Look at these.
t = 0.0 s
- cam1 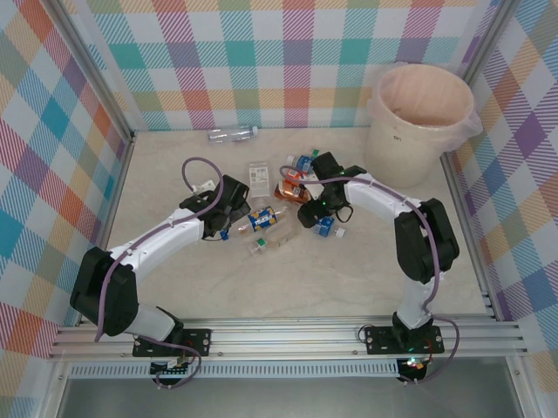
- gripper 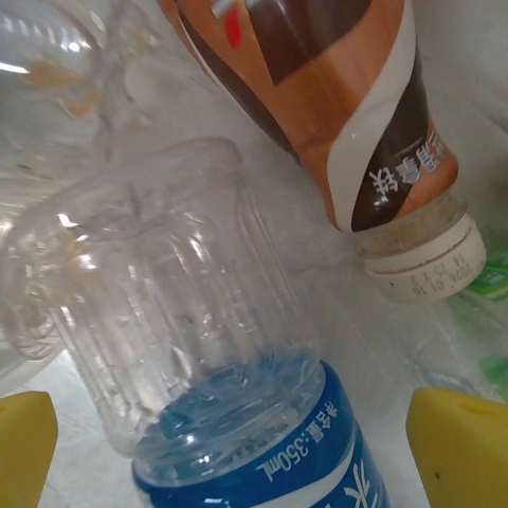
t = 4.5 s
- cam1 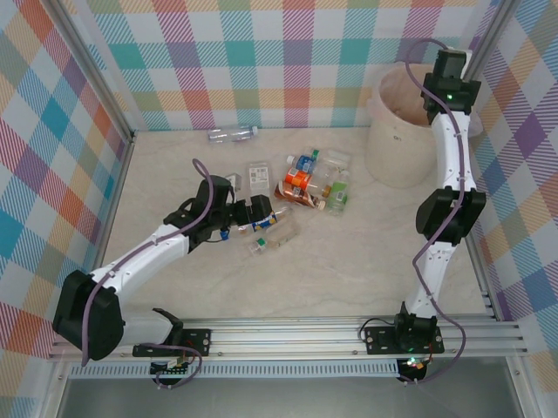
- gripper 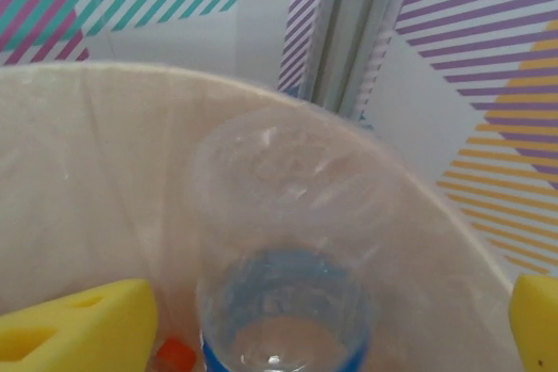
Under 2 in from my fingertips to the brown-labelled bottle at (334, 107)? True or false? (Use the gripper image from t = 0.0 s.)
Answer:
False.
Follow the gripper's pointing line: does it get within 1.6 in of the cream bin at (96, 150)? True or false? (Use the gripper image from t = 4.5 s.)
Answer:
False.
